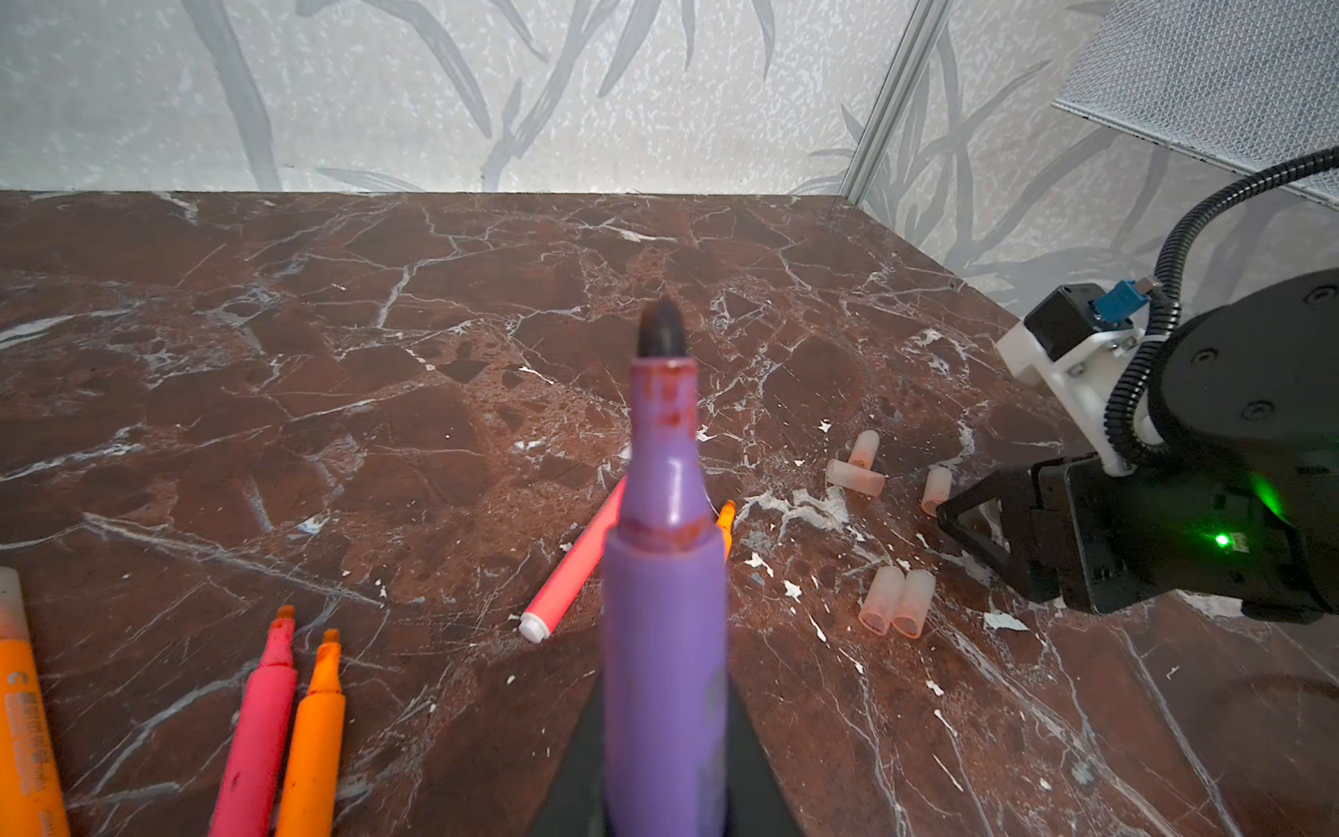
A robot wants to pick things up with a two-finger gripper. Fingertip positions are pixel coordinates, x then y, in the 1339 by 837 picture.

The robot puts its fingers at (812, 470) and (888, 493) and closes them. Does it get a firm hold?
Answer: Yes

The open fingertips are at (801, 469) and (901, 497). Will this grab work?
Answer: Yes

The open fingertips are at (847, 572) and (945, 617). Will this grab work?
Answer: Yes

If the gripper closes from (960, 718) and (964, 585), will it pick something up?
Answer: No

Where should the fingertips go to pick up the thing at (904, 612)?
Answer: [[853, 571], [937, 633]]

